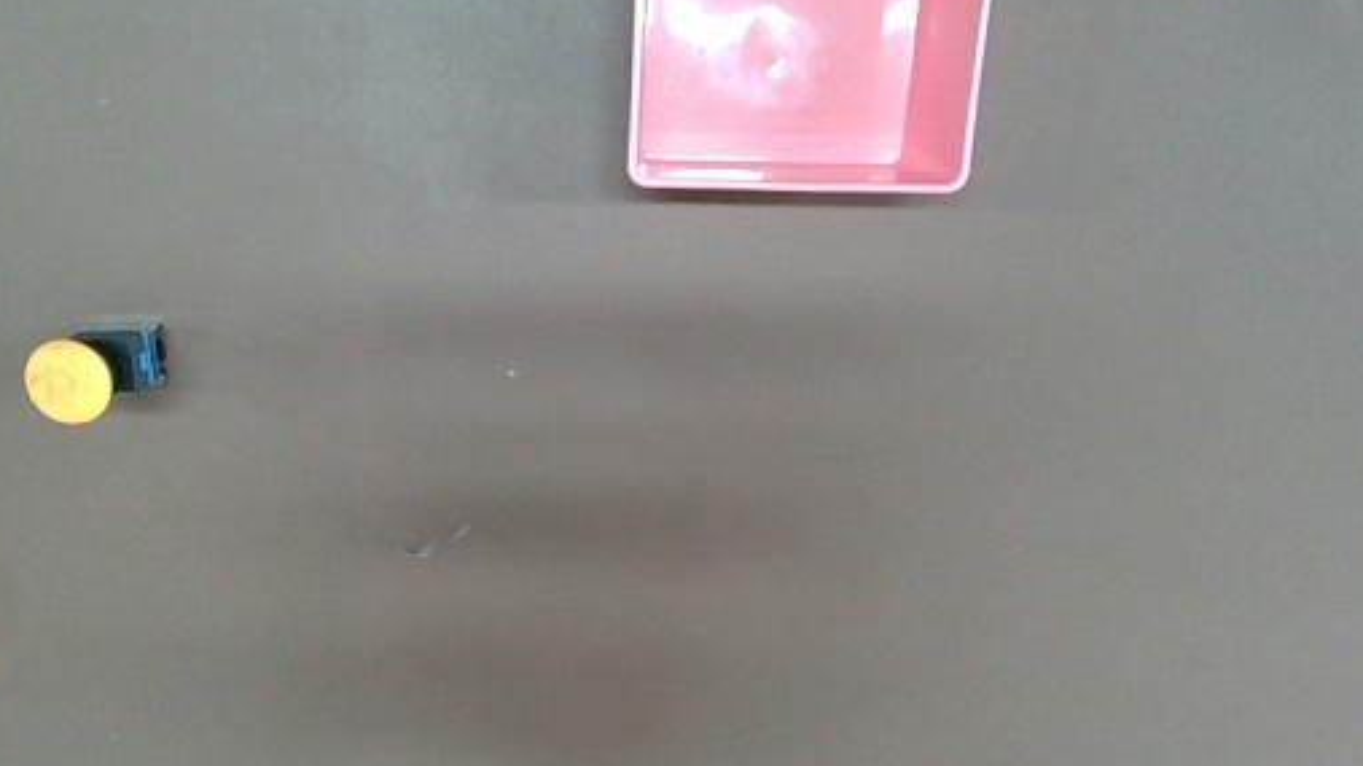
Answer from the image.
**The yellow button near <65, 377> width, in mm?**
39mm

**What's the camera depth reading for the pink bin near <807, 57>, in mm?**
487mm

**Please give distance of the yellow button near <65, 377> from the pink bin near <807, 57>. Answer in mm.**
371mm

**I'd like the distance from the camera to the yellow button near <65, 377>. Answer in mm.**
461mm

